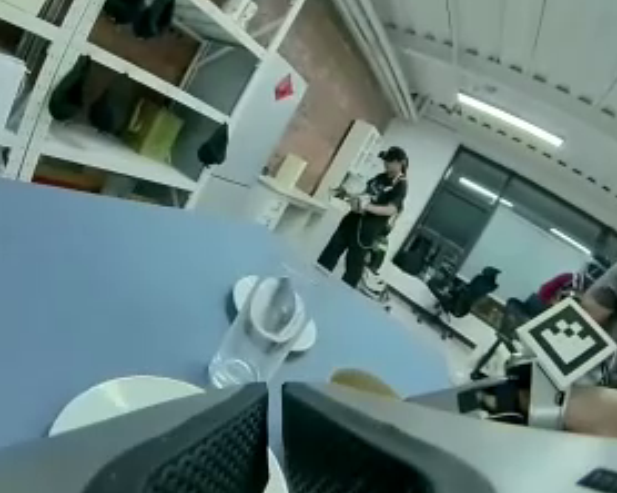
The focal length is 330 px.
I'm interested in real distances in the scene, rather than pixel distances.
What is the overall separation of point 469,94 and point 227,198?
2.742m

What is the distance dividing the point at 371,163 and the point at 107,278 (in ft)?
15.212

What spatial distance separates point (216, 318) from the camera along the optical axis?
377 millimetres

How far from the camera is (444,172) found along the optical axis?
480.6 cm

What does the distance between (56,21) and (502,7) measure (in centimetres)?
301.1

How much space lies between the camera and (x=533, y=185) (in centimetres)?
447.9

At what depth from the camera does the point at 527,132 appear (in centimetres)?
391.8

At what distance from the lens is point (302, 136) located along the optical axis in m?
3.505

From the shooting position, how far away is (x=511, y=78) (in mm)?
2810

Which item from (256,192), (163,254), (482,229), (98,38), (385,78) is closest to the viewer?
(163,254)

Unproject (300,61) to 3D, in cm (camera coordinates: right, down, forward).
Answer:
(-4.2, -169.1, 280.0)

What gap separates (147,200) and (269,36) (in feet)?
4.907

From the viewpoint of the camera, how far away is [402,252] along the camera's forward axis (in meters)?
5.089

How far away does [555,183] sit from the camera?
4.253 m

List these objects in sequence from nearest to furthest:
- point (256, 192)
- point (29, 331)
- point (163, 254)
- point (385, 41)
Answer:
point (29, 331), point (163, 254), point (256, 192), point (385, 41)

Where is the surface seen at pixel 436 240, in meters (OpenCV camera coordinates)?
(1.943, -0.069, 5.020)

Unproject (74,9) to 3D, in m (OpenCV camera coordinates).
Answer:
(-0.784, -0.806, 0.814)

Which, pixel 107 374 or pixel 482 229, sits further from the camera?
pixel 482 229

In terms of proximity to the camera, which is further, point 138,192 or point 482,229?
point 482,229

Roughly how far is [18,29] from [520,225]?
18.810ft

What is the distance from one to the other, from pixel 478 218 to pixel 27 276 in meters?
5.363

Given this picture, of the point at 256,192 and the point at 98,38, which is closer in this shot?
the point at 98,38

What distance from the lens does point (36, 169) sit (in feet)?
4.580
